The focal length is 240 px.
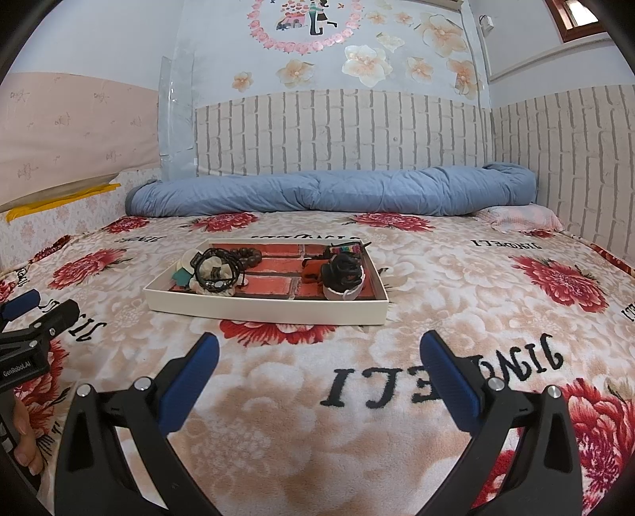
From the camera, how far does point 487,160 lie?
114.9cm

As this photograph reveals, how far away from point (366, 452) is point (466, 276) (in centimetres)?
35.5

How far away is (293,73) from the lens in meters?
1.086

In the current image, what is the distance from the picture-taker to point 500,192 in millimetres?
759

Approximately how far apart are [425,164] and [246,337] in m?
1.342

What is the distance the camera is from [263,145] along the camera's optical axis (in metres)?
1.261

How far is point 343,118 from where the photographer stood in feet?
3.847

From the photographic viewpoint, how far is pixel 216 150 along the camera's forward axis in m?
1.280

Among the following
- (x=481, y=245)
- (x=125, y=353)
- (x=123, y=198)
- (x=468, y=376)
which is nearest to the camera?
(x=468, y=376)

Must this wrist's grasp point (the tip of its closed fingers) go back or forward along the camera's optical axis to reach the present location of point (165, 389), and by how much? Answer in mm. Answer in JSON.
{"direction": "back", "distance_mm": 70}

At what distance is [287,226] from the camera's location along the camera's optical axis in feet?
2.391

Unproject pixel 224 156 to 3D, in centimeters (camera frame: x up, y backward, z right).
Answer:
(61.8, -129.4, -56.0)

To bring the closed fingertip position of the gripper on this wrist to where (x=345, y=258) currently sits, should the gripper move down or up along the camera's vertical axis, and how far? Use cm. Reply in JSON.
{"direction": "up", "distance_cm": 3.8}

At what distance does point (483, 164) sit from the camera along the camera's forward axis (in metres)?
1.162

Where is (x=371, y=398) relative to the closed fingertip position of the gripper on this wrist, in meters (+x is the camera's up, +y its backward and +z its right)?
(-0.081, -0.052, 0.044)

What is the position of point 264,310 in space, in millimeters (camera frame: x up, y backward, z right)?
(-59, -279, -63)

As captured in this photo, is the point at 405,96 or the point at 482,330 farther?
the point at 405,96

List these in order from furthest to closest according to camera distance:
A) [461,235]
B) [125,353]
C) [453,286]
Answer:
[461,235]
[453,286]
[125,353]

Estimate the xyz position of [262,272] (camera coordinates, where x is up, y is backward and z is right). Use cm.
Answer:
(-2.0, -42.0, -9.9)

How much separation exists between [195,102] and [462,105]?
1642 millimetres

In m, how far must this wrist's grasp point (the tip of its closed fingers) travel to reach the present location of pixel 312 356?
0.124

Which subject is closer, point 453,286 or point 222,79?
point 453,286

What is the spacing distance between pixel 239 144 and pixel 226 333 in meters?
1.304

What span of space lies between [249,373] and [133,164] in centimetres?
139.9

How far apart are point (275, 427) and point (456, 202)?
958 millimetres

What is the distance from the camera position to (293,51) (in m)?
1.025
